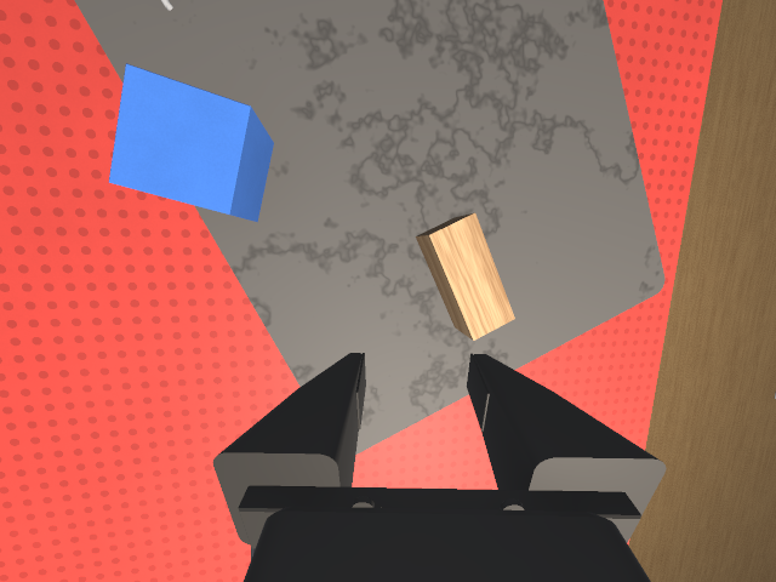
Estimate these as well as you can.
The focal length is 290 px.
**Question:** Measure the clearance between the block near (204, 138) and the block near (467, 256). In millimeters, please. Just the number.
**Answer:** 89

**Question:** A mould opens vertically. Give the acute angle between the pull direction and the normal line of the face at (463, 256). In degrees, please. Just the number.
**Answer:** 0

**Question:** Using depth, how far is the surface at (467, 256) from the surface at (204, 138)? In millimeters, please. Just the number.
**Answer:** 129

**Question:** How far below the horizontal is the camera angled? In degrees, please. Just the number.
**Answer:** 77

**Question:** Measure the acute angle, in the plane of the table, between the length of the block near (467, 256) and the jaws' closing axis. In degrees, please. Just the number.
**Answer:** 65

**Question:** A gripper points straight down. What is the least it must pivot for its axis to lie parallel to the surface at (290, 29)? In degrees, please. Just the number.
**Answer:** 90

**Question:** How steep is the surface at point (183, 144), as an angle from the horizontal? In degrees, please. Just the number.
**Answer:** 0

